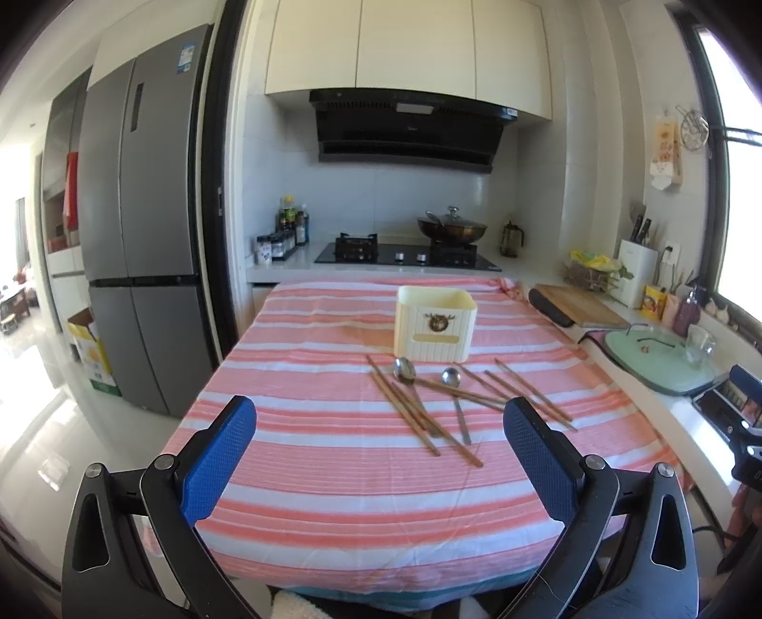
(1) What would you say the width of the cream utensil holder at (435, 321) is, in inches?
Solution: About 6.3in.
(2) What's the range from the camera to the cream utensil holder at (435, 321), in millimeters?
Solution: About 574mm.
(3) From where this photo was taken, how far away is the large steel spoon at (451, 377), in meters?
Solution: About 0.539m.
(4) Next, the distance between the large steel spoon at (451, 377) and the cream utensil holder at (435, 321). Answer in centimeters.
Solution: About 11.5cm.
